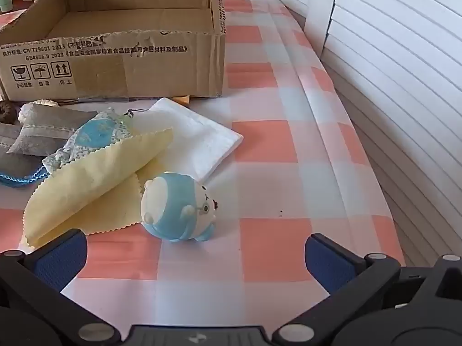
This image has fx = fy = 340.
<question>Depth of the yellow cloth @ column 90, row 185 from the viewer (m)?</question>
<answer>0.239 metres.</answer>
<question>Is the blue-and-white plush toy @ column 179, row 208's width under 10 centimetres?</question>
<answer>Yep.</answer>
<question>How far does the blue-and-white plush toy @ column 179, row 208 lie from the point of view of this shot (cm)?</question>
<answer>21.1 centimetres.</answer>
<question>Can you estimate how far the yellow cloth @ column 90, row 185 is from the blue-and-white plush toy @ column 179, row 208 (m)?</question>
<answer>0.073 metres.</answer>
